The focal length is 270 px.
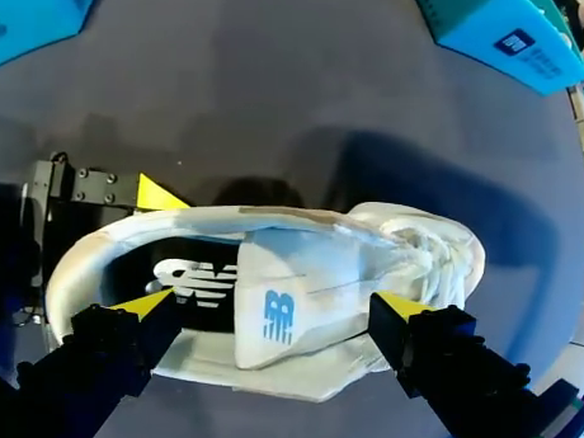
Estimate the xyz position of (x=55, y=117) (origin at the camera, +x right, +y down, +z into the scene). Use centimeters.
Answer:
(-21.3, -8.7, 15.7)

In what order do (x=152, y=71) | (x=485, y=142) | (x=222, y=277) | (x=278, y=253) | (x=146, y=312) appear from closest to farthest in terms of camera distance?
(x=146, y=312), (x=278, y=253), (x=222, y=277), (x=152, y=71), (x=485, y=142)

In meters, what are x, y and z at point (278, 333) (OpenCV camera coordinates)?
(-0.005, 0.048, 0.105)

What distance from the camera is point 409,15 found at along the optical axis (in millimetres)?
237

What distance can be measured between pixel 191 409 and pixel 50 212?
0.649ft

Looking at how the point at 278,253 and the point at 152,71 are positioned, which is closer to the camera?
the point at 278,253

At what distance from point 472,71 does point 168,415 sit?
0.526 m

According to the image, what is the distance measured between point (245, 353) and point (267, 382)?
0.017 meters

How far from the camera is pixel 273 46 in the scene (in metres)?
0.201

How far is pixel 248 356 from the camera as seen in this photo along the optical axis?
0.104 meters

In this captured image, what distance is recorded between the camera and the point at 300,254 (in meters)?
0.113

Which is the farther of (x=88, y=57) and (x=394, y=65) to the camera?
(x=394, y=65)

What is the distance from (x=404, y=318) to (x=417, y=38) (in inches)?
12.14

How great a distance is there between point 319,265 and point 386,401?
0.229 metres

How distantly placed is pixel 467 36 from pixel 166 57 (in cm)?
33.5

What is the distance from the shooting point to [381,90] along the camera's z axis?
8.79 inches

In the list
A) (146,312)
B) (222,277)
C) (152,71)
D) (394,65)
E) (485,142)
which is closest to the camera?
(146,312)

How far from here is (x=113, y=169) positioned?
0.173 meters

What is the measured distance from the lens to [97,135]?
0.168 meters

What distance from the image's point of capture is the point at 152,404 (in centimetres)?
17.6

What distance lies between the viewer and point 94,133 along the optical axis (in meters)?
0.168

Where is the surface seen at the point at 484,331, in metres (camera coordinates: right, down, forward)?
(0.252, 0.152, 0.260)

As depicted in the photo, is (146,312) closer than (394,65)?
Yes
